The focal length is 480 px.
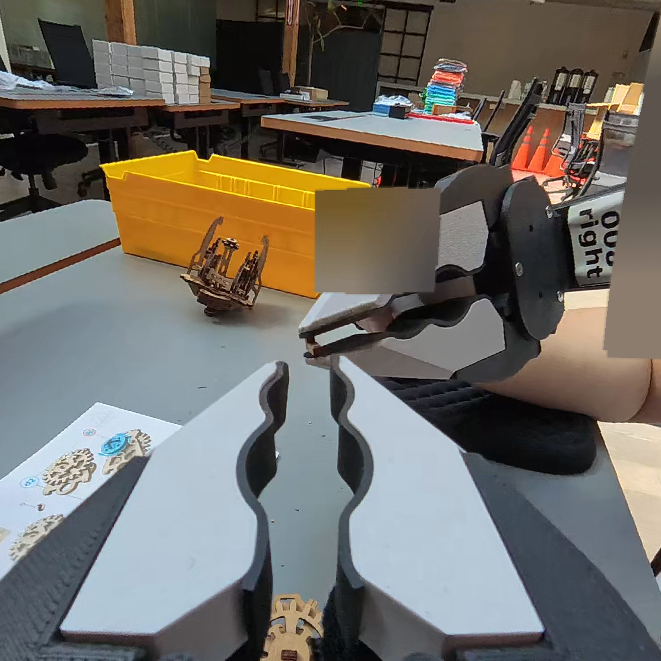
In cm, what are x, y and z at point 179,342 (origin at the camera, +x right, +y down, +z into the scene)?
(-14.1, 1.5, 44.3)

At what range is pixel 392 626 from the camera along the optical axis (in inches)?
2.45

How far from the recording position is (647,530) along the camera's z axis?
1333 millimetres

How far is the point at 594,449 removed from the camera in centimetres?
35.8

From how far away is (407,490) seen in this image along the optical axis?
8.3 centimetres

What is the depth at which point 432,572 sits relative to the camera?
6.7cm

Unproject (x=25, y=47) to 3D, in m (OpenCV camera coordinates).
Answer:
(-2.990, -2.689, 5.059)

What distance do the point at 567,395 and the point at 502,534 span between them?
339mm

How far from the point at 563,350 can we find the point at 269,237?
1.090 feet

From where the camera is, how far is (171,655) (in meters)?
0.055

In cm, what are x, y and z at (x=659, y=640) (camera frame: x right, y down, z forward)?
(17.1, 16.2, 23.2)

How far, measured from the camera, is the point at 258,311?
1.748 ft

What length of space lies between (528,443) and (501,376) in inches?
6.33

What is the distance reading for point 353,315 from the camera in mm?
160

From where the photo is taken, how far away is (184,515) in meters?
0.077

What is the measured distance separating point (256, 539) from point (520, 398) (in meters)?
0.356

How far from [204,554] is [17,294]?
0.518 m
